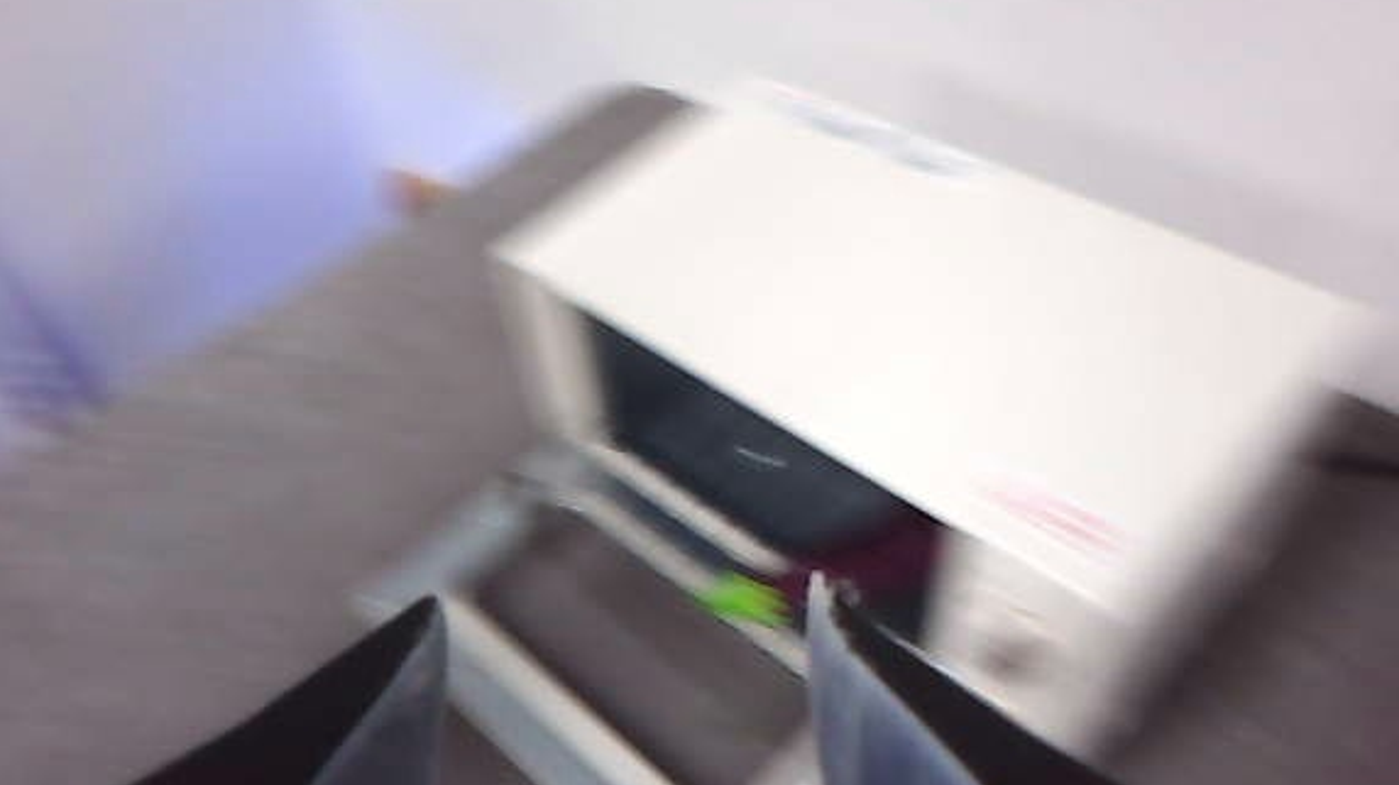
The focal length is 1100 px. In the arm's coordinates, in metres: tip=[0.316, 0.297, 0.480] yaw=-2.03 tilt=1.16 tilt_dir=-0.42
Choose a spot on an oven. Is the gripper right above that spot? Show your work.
Oven: at (937, 414)
Where the gripper would land: below the image
Error right in the image ≈ 0.110 m
Error up in the image ≈ 0.253 m
Image right, in the arm's axes = (cos(yaw), sin(yaw)) = (cos(-2.03), sin(-2.03)) = (-0.443, -0.896)
Image up, in the arm's axes = (-sin(yaw), cos(yaw)) = (0.896, -0.443)
Move = error right × image right + error up × image up = 0.110 × (-0.443, -0.896) + 0.253 × (0.896, -0.443) = (0.178, -0.211) m
Target = tip + move = (0.316, 0.297) + (0.178, -0.211) = (0.494, 0.086) m
Length of the move = √(0.178² + (-0.211)²) = 0.276 m
Lined up (within 0.02 m)? 0.276 ≥ 0.02, so no
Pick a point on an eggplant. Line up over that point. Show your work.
Eggplant: at (864, 558)
Where the gripper would land: below the image
Error right in the image ≈ 0.086 m
Error up in the image ≈ 0.249 m
Image right, in the arm's axes = (cos(yaw), sin(yaw)) = (cos(-2.03), sin(-2.03)) = (-0.443, -0.896)
Image up, in the arm's axes = (-sin(yaw), cos(yaw)) = (0.896, -0.443)
Move = error right × image right + error up × image up = 0.086 × (-0.443, -0.896) + 0.249 × (0.896, -0.443) = (0.185, -0.187) m
Target = tip + move = (0.316, 0.297) + (0.185, -0.187) = (0.501, 0.110) m
Length of the move = √(0.185² + (-0.187)²) = 0.263 m
Lined up to begin with (within 0.02 m)? 0.263 ≥ 0.02, so no
